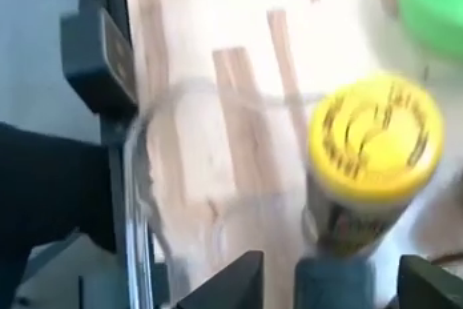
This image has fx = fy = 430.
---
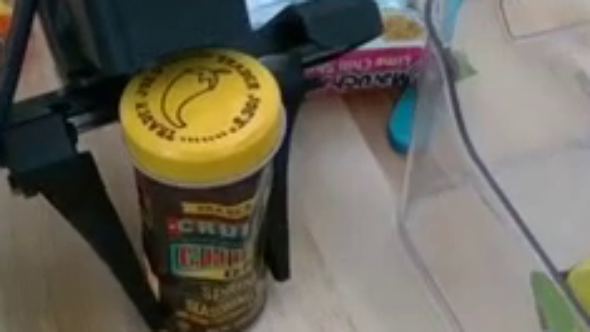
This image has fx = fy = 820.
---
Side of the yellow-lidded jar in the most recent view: left.
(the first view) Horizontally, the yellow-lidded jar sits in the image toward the right.
